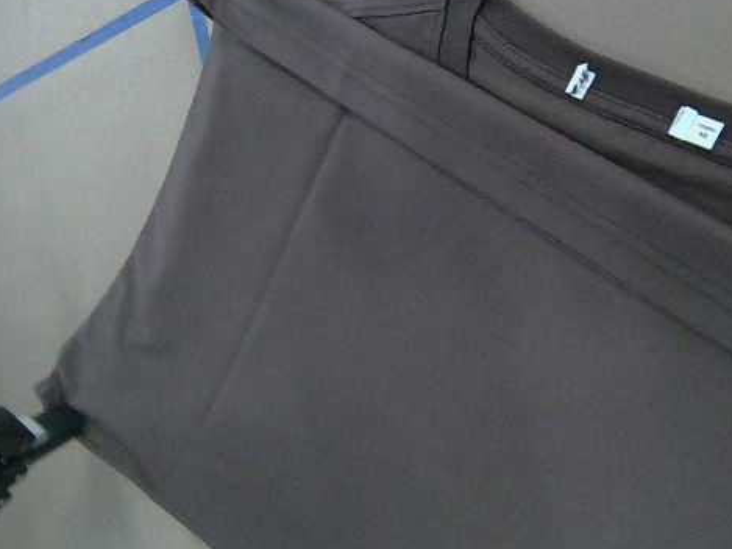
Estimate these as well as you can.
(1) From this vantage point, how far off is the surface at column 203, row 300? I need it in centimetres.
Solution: It's roughly 43 centimetres from the lens.
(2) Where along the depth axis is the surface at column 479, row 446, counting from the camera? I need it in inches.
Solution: Depth: 14 inches.
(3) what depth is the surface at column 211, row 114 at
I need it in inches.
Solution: The depth is 16 inches.
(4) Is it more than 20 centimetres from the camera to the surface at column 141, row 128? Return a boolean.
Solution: True
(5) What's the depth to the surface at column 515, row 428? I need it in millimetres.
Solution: Looks like 342 millimetres.
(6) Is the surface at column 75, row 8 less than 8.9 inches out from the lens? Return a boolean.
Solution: False
